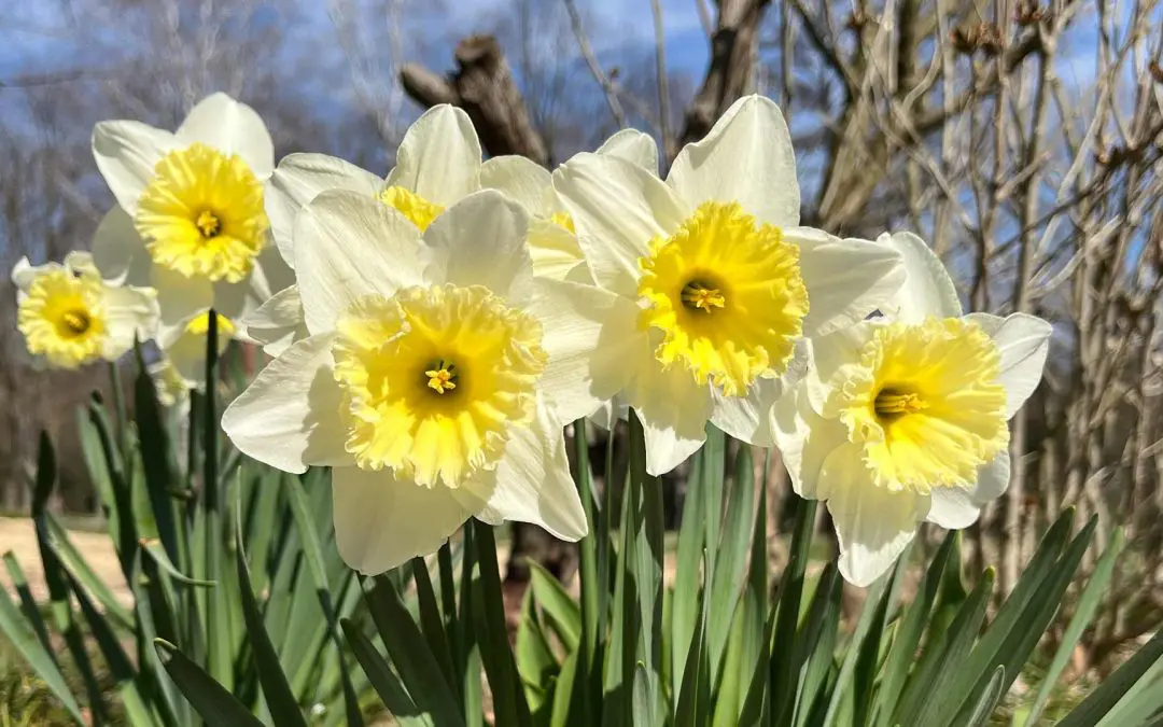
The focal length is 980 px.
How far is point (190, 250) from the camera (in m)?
0.36
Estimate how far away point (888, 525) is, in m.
0.28
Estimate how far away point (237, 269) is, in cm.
35.6
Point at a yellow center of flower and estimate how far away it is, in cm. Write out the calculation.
Location: (435, 380)
Edges: (345, 420), (540, 334)
Apparent size = sqrt((540 - 345)**2 + (420 - 334)**2) = 213 px
True size ~ 5.3 cm
Distance = focal length * true size / apparent size = 980 * 5.3 / 213 = 24.4 cm
